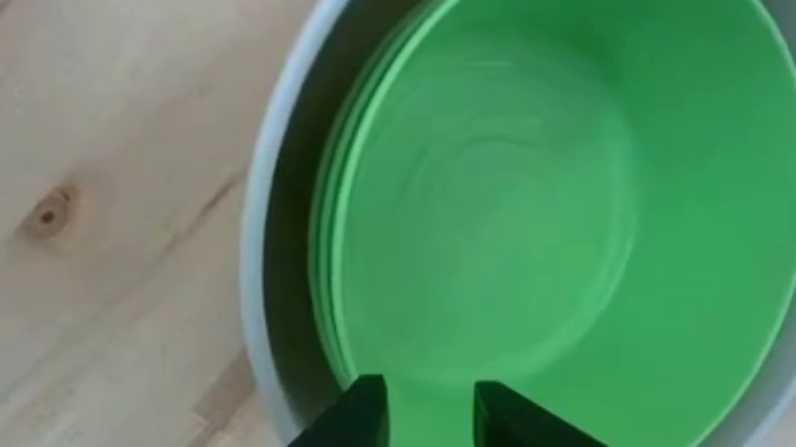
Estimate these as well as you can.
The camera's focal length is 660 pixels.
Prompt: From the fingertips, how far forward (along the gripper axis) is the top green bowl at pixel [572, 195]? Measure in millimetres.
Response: 72

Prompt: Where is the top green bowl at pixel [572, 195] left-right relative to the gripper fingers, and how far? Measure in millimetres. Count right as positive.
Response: 41

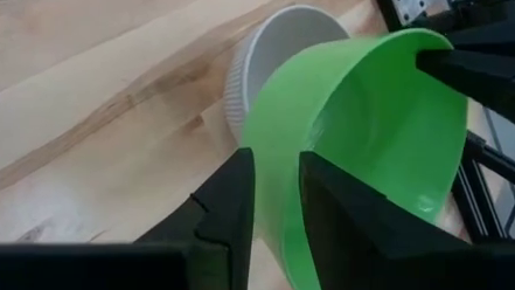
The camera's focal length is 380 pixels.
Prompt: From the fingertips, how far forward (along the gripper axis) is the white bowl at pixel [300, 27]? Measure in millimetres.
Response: 236

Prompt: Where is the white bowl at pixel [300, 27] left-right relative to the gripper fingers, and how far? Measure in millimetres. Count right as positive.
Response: 40

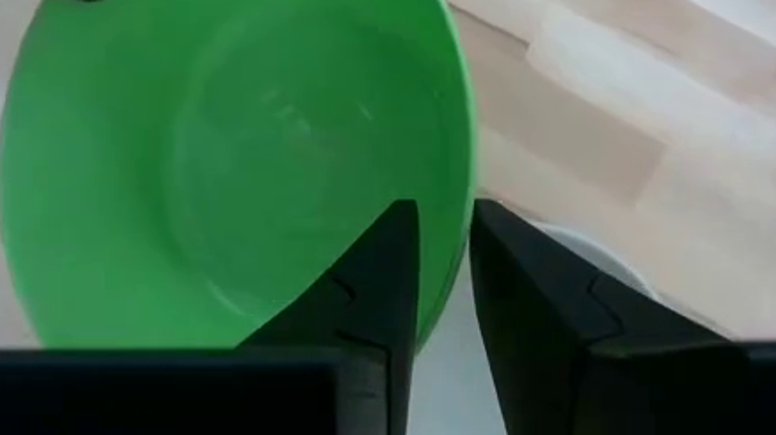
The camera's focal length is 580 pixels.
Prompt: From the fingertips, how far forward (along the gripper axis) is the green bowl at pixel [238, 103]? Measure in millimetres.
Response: 60

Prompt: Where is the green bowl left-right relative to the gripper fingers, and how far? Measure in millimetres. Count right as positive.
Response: -56

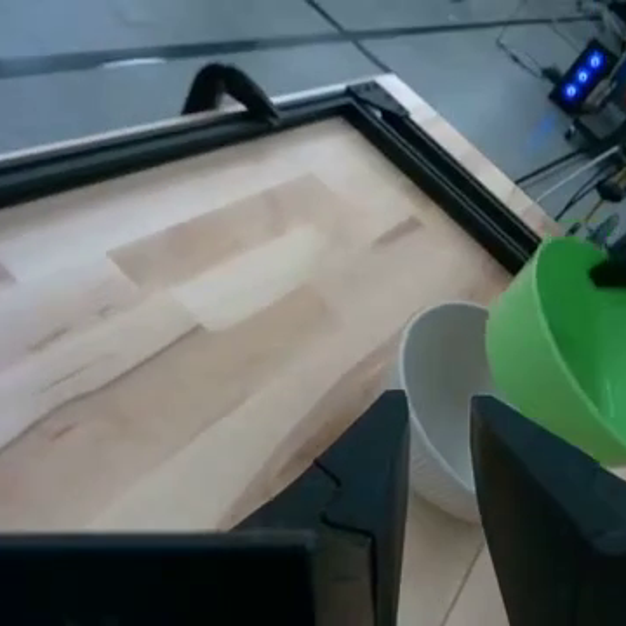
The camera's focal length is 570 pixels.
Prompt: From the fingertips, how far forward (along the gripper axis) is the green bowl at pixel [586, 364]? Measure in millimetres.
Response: 191

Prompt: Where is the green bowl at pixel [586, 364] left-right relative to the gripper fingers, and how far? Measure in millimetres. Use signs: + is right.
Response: 100

